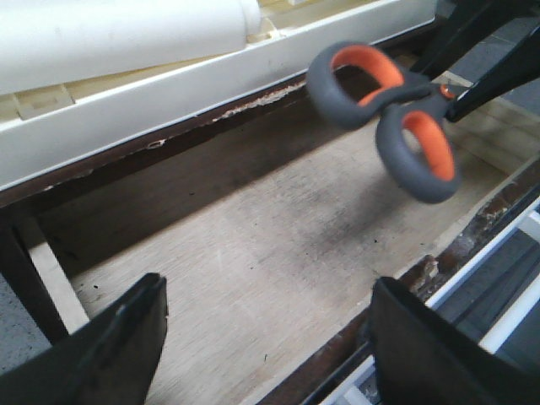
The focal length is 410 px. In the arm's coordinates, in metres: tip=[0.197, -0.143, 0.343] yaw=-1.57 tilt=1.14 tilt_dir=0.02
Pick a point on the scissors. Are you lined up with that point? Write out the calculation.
Scissors: at (411, 103)
Going straight down, the gripper lands at: (268, 372)
Error right in the image: about 0.068 m
Error up in the image: about 0.114 m
Image right, in the arm's axes = (cos(yaw), sin(yaw)) = (cos(-1.57), sin(-1.57)) = (0.001, -1.000)
Image up, in the arm's axes = (-sin(yaw), cos(yaw)) = (1.000, 0.001)
Move = error right * image right + error up * image up = 0.068 * (0.001, -1.000) + 0.114 * (1.000, 0.001) = (0.114, -0.068) m
New position = tip + move = (0.197, -0.143) + (0.114, -0.068) = (0.311, -0.211) m
Length of the move = sqrt(0.114^2 + (-0.068)^2) = 0.133 m
Lined up (within 0.02 m)? 0.133 >= 0.02, so no
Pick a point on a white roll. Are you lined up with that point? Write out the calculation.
White roll: at (55, 41)
Going straight down, the gripper lands at: (268, 372)
Error right in the image: about -0.083 m
Error up in the image: about 0.093 m
Image right, in the arm's axes = (cos(yaw), sin(yaw)) = (cos(-1.57), sin(-1.57)) = (0.001, -1.000)
Image up, in the arm's axes = (-sin(yaw), cos(yaw)) = (1.000, 0.001)
Move = error right * image right + error up * image up = -0.083 * (0.001, -1.000) + 0.093 * (1.000, 0.001) = (0.093, 0.083) m
New position = tip + move = (0.197, -0.143) + (0.093, 0.083) = (0.290, -0.060) m
Length of the move = sqrt(0.093^2 + 0.083^2) = 0.125 m
Lined up (within 0.02 m)? 0.125 >= 0.02, so no
